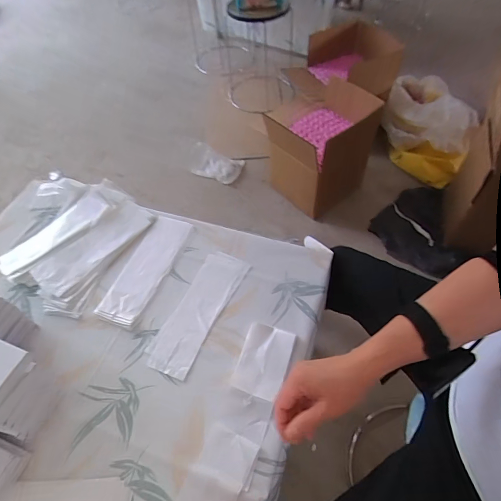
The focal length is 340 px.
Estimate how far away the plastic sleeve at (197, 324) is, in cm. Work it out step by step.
Edges: (229, 255), (161, 372)
Physical span ≈ 26.1 cm
Apparent span = sqrt((229 - 161)^2 + (372 - 255)^2) = 135 px
Depth = focal length * physical span / apparent span = 340 * 26.1 / 135 = 65.7 cm
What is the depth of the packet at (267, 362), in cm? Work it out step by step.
Edges: (275, 328), (251, 396)
Physical span ≈ 12.5 cm
Apparent span = sqrt((275 - 251)^2 + (396 - 328)^2) = 72 px
Depth = focal length * physical span / apparent span = 340 * 12.5 / 72 = 59.0 cm
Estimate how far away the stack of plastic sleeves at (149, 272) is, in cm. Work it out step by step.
Edges: (179, 220), (111, 322)
Physical span ≈ 25.2 cm
Apparent span = sqrt((179 - 111)^2 + (322 - 220)^2) = 123 px
Depth = focal length * physical span / apparent span = 340 * 25.2 / 123 = 69.7 cm
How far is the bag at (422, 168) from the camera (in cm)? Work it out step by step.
Edges: (389, 151), (457, 171)
Physical span ≈ 29.7 cm
Apparent span = sqrt((457 - 389)^2 + (171 - 151)^2) = 71 px
Depth = focal length * physical span / apparent span = 340 * 29.7 / 71 = 142.2 cm
